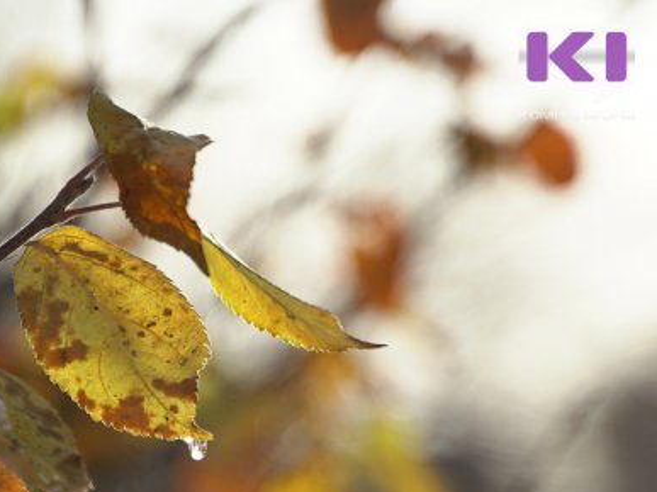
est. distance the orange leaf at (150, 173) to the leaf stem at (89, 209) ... 1.0 inches.
